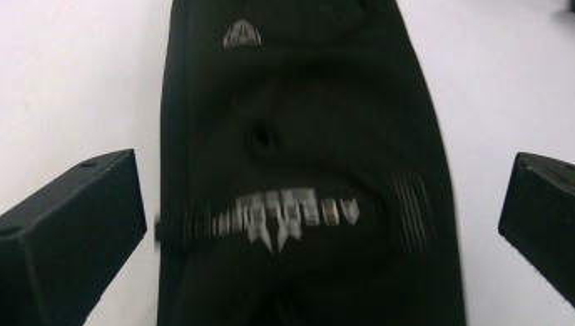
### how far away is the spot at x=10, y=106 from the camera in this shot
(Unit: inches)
6.3in.

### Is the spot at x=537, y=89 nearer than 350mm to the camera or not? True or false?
True.

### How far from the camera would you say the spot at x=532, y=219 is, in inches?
2.8in.

